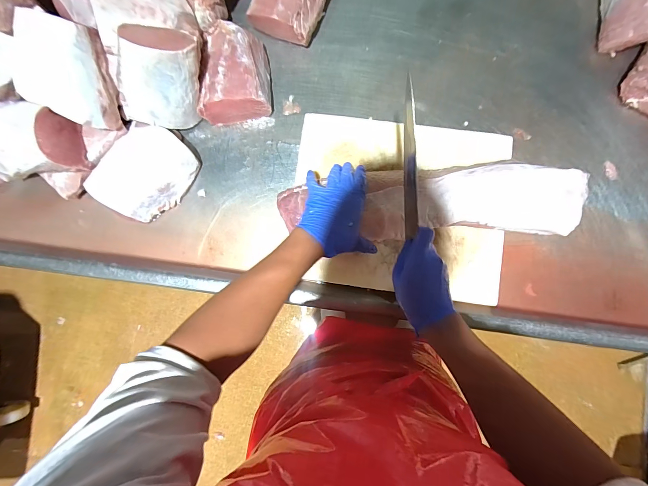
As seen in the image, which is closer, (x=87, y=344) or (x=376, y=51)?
(x=376, y=51)

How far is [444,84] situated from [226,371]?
2.055 feet

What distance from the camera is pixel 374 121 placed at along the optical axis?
0.582 meters

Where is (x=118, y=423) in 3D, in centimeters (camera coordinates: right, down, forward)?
(-15.3, 13.4, 22.8)

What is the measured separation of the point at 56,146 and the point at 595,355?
2.004 metres

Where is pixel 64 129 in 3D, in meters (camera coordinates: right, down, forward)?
(-0.431, -0.189, 0.511)

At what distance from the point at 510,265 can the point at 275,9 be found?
2.047 ft

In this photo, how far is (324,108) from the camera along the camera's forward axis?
0.598 m

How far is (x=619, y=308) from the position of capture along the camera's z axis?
54.3 centimetres

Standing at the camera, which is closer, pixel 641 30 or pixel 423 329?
pixel 423 329

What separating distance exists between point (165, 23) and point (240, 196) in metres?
0.301

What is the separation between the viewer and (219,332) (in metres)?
0.327

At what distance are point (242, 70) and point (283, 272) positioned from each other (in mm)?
399

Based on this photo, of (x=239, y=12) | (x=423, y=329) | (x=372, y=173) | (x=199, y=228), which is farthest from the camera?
(x=239, y=12)

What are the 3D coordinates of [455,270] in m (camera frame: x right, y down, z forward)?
(0.230, 0.048, 0.537)

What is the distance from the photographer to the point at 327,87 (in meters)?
0.602

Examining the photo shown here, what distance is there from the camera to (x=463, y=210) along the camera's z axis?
0.492m

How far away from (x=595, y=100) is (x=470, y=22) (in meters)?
0.282

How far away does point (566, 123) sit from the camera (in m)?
0.579

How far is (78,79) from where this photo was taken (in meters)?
0.482

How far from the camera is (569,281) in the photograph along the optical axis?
54.9 centimetres

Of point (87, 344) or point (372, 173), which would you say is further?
point (87, 344)

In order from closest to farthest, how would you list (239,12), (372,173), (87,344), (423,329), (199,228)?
1. (423,329)
2. (372,173)
3. (199,228)
4. (239,12)
5. (87,344)
